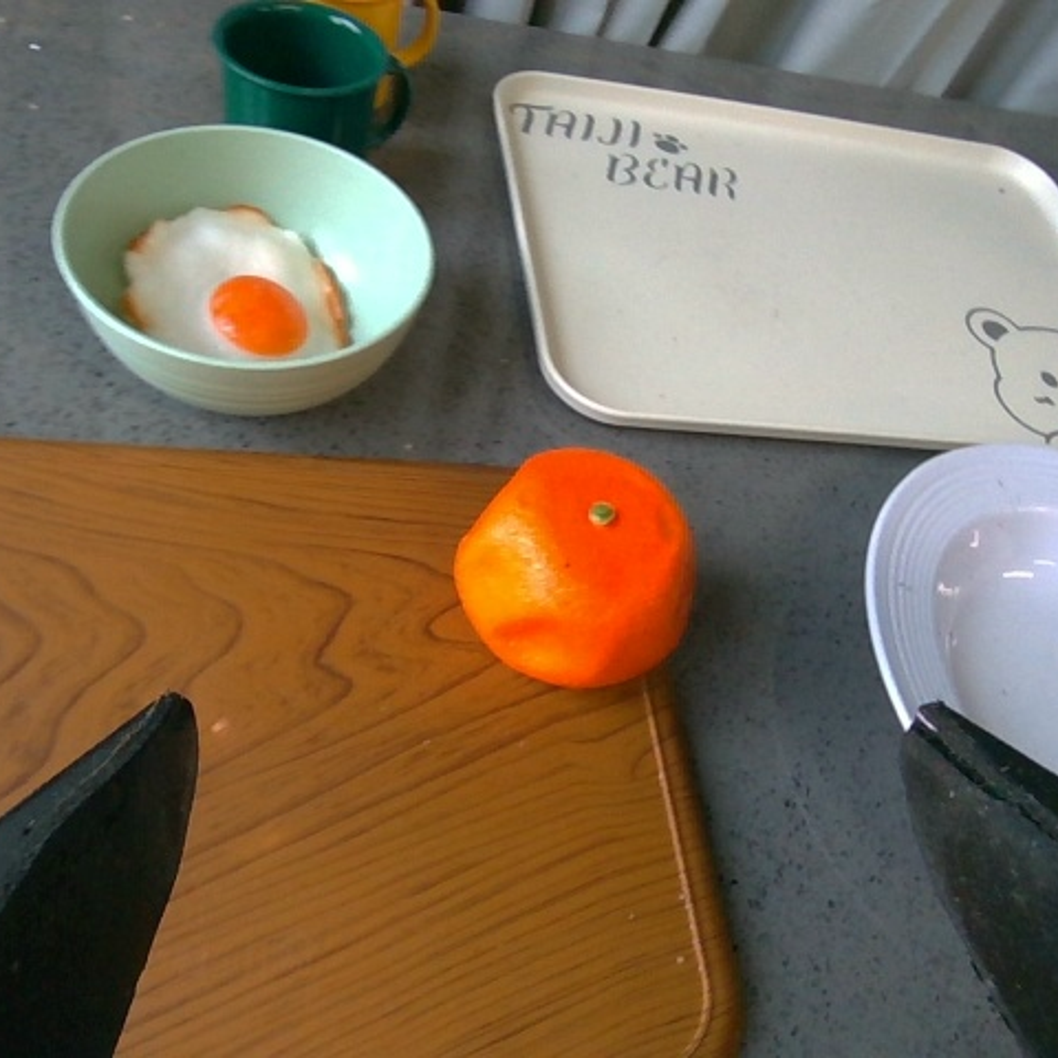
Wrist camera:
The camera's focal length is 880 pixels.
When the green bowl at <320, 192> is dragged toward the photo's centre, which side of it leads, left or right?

right

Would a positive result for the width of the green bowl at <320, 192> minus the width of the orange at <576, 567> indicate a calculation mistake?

no

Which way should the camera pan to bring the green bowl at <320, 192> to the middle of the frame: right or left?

left

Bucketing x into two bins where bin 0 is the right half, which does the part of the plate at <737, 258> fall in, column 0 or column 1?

column 0

